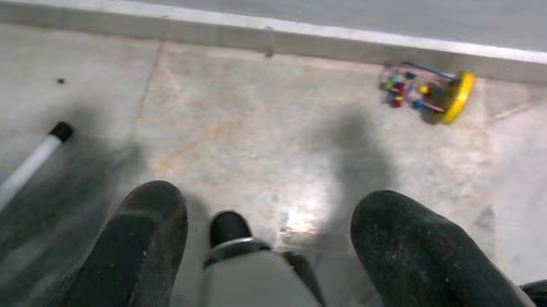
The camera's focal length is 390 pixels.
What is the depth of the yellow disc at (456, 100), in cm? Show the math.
Physical span ≈ 8.5 cm
Edge pixels: (446, 124), (469, 72)
Span in pixels = √((469 − 446)² + (124 − 72)²) = 57 px
Distance from the camera = focal length × physical span / span in pixels = 390 × 8.5 / 57 = 58.2 cm
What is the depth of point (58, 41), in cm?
66.5
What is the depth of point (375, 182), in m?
0.67
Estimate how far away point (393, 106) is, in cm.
68.0
